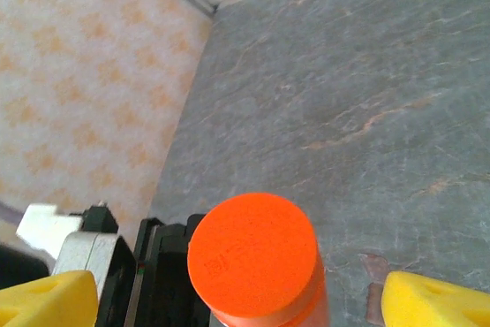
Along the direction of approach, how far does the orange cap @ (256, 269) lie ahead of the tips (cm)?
2.6

